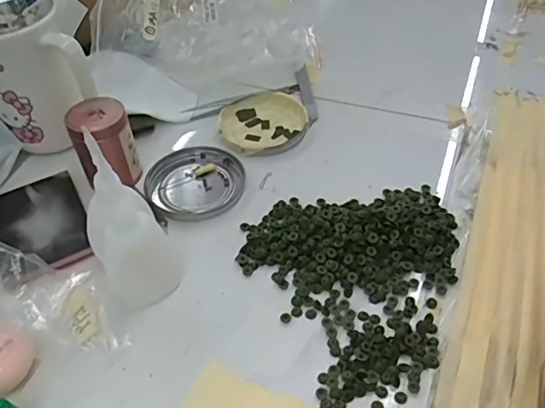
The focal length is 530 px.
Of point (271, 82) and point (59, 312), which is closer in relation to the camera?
point (59, 312)

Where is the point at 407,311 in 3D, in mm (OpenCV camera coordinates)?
(87, 69, 343)

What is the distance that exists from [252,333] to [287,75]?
29.5 centimetres

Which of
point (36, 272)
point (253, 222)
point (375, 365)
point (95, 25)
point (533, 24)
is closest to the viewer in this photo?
point (375, 365)

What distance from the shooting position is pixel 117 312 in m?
0.347

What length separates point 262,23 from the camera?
1.823 feet

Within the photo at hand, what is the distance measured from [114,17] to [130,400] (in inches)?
13.98

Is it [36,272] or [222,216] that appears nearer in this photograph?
[36,272]

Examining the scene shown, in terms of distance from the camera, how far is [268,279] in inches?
14.49

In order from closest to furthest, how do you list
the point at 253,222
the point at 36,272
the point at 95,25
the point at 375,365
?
the point at 375,365 → the point at 36,272 → the point at 253,222 → the point at 95,25

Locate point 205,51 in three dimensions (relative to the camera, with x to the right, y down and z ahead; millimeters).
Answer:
(-67, -152, 532)

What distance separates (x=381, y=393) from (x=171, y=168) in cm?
25.2

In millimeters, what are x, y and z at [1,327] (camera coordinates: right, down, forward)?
(-162, 74, 321)

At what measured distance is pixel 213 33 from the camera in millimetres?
537

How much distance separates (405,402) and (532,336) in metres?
0.093

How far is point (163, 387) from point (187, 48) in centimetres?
33.2

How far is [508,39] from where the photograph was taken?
0.580 m

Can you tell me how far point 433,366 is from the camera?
316 mm

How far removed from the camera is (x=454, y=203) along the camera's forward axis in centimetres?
41.0

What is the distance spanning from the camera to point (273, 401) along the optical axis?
306 millimetres

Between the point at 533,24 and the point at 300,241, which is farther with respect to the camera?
the point at 533,24

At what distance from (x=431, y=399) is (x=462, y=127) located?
0.257 meters

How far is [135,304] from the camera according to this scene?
0.346 meters
